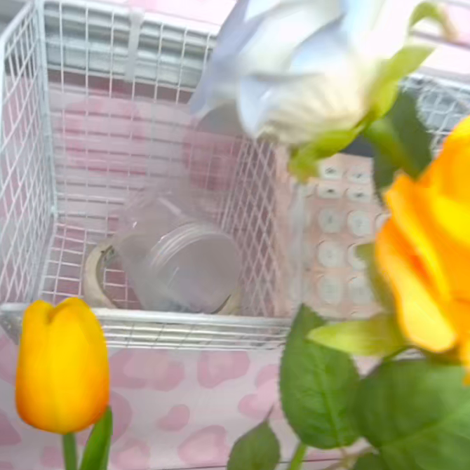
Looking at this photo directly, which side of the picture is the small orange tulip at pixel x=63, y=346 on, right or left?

Left

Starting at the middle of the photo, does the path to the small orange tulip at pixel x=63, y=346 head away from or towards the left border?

Towards

